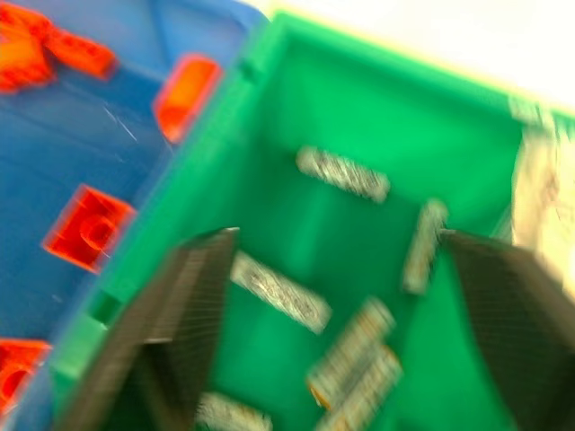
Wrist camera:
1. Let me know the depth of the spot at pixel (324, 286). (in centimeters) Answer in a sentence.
Measured from the camera, the spot at pixel (324, 286) is 19.4 centimeters away.
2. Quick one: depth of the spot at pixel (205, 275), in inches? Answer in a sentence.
The estimated depth of the spot at pixel (205, 275) from the camera is 2.8 inches.
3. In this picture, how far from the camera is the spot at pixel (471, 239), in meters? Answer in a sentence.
The spot at pixel (471, 239) sits 0.090 meters from the camera.
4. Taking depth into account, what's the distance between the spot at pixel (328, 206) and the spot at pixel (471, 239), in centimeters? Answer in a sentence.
The vector from the spot at pixel (328, 206) to the spot at pixel (471, 239) has a length of 12.5 centimeters.
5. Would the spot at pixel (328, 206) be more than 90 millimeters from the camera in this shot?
yes
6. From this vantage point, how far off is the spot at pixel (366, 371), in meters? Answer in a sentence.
The spot at pixel (366, 371) is at a depth of 0.177 meters.
